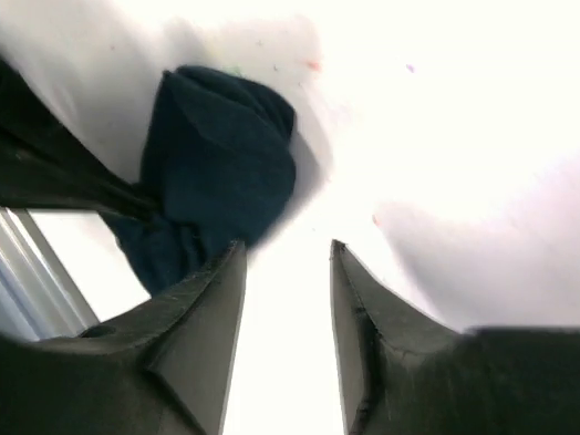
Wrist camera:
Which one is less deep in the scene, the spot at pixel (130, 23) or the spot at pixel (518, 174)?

The spot at pixel (518, 174)

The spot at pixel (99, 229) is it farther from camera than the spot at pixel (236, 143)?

Yes

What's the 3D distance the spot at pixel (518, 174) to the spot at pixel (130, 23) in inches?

7.7 inches

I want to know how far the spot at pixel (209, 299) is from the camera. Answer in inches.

3.9 inches

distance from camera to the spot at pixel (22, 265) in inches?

13.8 inches

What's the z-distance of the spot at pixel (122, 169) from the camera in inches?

10.2 inches

